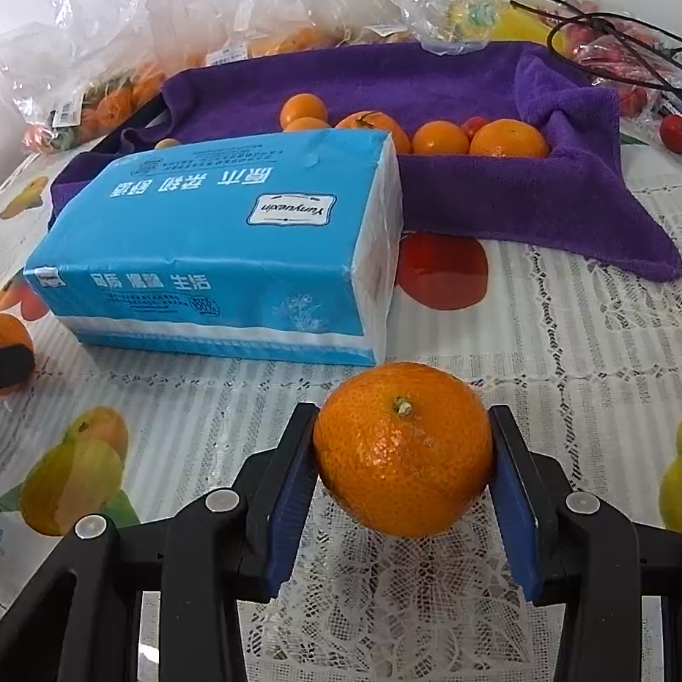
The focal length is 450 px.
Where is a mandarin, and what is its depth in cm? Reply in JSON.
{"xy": [400, 436], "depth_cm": 9.1}
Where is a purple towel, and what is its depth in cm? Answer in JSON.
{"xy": [571, 201], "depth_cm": 18.6}
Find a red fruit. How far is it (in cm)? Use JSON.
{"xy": [677, 135], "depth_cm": 25.3}
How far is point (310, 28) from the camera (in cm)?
36.2
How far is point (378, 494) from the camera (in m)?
0.090
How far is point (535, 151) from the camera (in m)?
0.206
